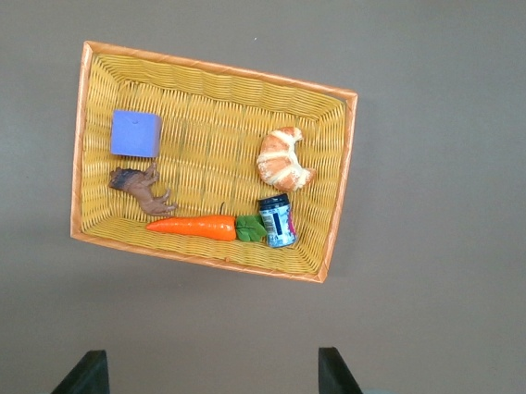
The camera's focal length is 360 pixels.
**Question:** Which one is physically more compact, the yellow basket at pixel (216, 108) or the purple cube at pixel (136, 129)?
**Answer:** the purple cube

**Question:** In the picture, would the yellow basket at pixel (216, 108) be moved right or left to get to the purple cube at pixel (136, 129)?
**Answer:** left

